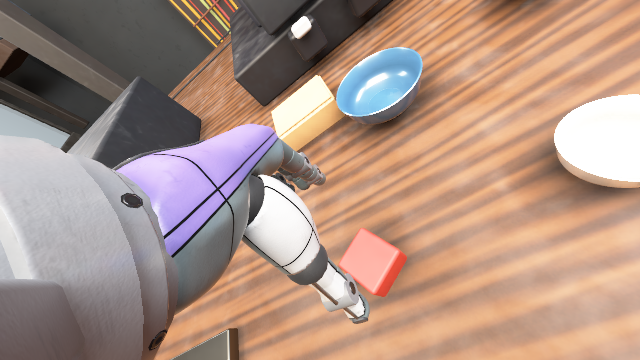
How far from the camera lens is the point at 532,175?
0.218 metres

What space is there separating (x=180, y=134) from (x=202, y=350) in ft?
1.795

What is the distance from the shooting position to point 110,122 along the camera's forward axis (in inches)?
19.53

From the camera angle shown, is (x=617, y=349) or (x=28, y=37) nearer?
(x=617, y=349)

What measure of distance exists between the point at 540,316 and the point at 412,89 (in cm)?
25.0

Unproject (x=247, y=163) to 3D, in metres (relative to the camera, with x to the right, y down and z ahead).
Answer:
(-0.029, -0.007, 0.090)

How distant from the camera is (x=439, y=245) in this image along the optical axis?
0.765 ft

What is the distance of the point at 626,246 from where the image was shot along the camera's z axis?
0.169 meters

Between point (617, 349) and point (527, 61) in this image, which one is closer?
point (617, 349)

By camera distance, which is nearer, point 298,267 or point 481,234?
point 298,267

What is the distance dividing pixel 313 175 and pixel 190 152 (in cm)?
12.3

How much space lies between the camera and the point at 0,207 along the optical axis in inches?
1.20

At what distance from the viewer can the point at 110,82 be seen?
107.1cm

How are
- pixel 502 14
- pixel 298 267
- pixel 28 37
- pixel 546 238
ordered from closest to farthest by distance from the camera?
1. pixel 298 267
2. pixel 546 238
3. pixel 502 14
4. pixel 28 37

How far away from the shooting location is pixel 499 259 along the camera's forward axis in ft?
0.667

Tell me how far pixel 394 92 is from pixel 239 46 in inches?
17.93

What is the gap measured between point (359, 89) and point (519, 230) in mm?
288

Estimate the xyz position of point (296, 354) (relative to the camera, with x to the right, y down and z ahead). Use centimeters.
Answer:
(-2.7, 19.9, 26.0)

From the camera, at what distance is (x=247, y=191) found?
0.081m

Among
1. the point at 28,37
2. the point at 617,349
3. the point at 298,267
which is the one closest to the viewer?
the point at 298,267

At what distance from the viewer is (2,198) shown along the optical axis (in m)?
0.031

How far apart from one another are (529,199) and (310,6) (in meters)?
0.487

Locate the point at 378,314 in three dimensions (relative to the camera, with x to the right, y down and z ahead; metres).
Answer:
(0.060, 0.139, 0.234)
